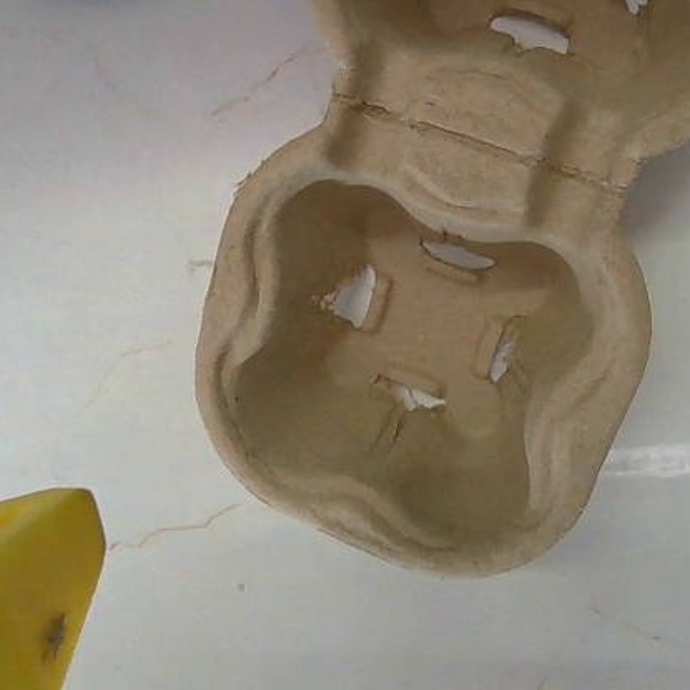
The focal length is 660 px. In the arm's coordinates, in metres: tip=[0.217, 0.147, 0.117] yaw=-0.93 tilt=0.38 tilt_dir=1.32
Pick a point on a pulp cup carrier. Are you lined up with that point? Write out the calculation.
Pulp cup carrier: pixel (571, 325)
Where the gripper would land: (493, 348)
Gap right in the picture ~ 0.022 m
Gap up in the picture ~ 0.014 m
Picture right, in the arm's axes = (cos(yaw), sin(yaw)) = (cos(-0.93), sin(-0.93)) = (0.598, -0.802)
Picture up, in the arm's axes = (-sin(yaw), cos(yaw)) = (0.802, 0.598)
Move = gap right * picture right + gap up * picture up = 0.022 * (0.598, -0.802) + 0.014 * (0.802, 0.598) = (0.024, -0.009) m
Target = tip + move = (0.217, 0.147) + (0.024, -0.009) = (0.241, 0.138) m
Length of the move = sqrt(0.024**2 + (-0.009)**2) = 0.026 m
Lined up (within 0.02 m)? 0.026 >= 0.02, so no
